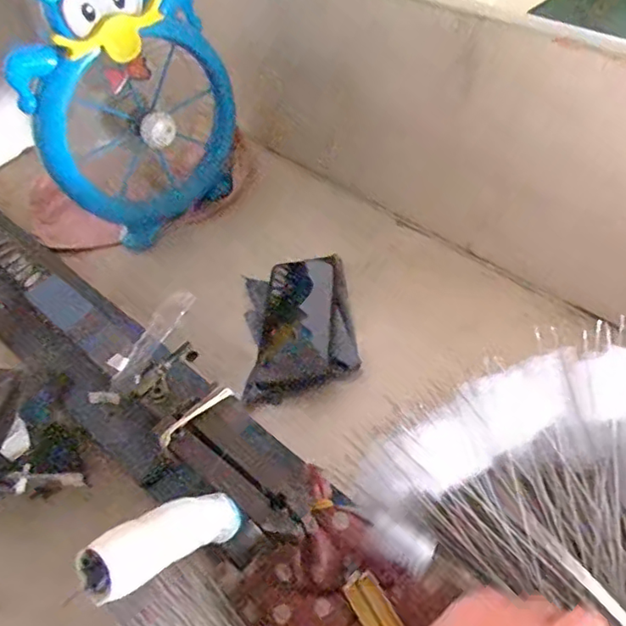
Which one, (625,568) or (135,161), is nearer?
(625,568)

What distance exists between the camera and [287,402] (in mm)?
555

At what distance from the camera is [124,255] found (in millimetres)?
724

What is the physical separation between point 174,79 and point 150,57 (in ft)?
0.156

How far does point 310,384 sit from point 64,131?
0.364 metres

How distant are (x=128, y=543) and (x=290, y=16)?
57.7 cm

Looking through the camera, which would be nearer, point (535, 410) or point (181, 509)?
point (181, 509)

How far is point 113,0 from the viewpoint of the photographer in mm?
534

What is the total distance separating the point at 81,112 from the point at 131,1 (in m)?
0.124

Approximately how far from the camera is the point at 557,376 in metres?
0.380

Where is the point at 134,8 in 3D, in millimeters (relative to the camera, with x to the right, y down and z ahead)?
(-175, -299, 555)

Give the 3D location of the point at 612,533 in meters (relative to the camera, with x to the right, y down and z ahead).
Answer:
(0.206, 0.152, 0.387)

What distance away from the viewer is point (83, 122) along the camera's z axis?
0.606 metres

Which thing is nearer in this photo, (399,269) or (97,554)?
(97,554)

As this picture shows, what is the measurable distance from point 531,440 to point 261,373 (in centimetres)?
27.2

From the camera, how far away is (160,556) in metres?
0.267

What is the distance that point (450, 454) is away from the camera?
1.307 ft

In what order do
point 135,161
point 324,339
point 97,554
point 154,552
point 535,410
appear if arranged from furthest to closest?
point 135,161 > point 324,339 > point 535,410 > point 154,552 > point 97,554

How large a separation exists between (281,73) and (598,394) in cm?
52.0

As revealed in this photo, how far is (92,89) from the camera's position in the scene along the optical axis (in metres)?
0.585

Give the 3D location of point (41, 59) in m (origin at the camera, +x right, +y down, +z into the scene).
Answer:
(-0.249, -0.233, 0.526)

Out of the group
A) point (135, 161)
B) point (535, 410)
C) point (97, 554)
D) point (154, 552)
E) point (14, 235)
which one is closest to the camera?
point (97, 554)

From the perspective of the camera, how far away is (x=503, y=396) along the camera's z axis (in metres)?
0.388
